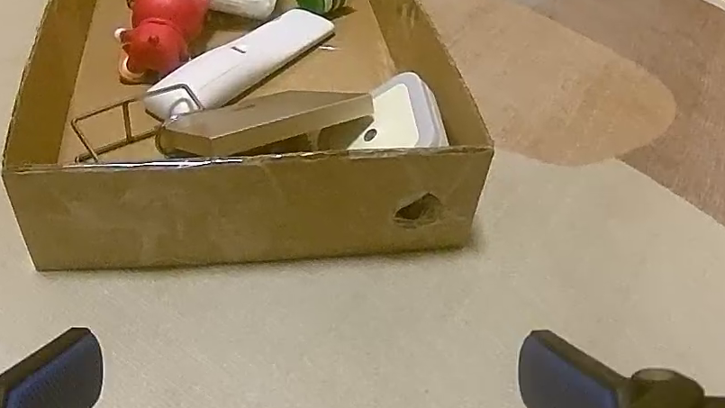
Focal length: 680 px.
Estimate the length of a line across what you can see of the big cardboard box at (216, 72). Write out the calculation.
True size: about 21.8 cm
Opposite edges: (21, 83), (452, 60)
Size in pixels = sqrt((452 - 21)^2 + (83 - 60)^2) = 432 px
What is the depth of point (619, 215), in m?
0.350
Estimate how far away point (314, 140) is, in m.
0.333
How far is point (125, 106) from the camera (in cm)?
35.3
